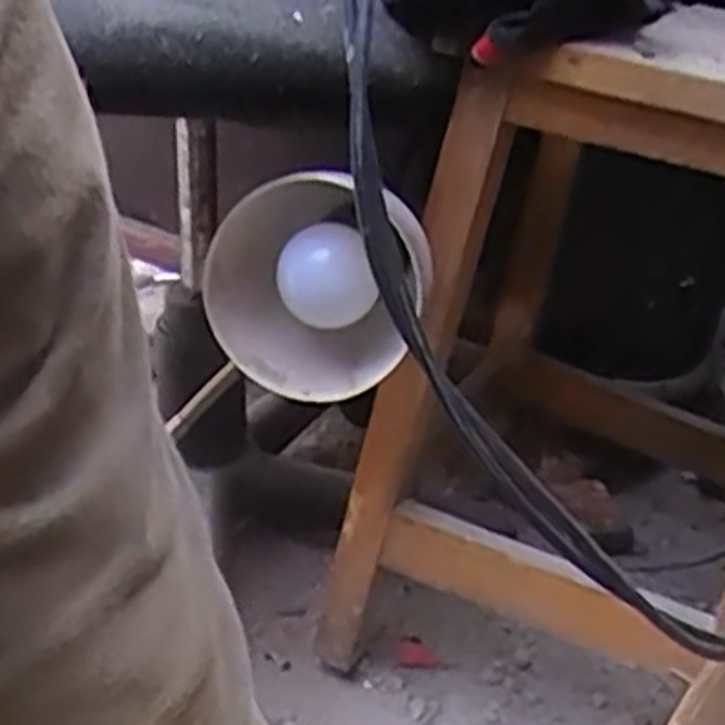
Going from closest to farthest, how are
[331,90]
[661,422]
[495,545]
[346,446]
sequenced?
[331,90], [495,545], [661,422], [346,446]

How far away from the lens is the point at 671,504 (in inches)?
39.75

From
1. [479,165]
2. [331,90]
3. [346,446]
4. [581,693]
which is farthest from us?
[346,446]

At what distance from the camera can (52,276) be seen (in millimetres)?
222

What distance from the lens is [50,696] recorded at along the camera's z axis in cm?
23.0

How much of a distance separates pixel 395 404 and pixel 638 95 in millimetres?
238

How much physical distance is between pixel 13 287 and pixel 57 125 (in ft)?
0.126

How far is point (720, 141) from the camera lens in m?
0.523

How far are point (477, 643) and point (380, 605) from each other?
3.22 inches

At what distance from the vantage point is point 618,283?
38.01 inches

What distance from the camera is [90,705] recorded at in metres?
0.235

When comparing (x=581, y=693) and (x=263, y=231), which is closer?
(x=263, y=231)

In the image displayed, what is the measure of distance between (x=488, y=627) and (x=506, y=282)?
28.6 centimetres

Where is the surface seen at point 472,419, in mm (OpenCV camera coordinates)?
(49, 25, 451)

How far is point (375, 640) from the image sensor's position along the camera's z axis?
0.799 meters

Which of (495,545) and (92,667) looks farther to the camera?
(495,545)

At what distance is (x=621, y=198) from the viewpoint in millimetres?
910

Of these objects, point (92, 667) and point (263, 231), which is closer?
point (92, 667)

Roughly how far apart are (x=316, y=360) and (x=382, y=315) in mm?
47

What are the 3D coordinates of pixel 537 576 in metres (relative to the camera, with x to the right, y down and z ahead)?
(0.112, 0.136, 0.649)

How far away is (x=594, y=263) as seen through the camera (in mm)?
982

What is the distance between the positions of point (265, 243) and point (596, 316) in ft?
1.631

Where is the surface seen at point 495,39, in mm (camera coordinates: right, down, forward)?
(69, -166, 513)
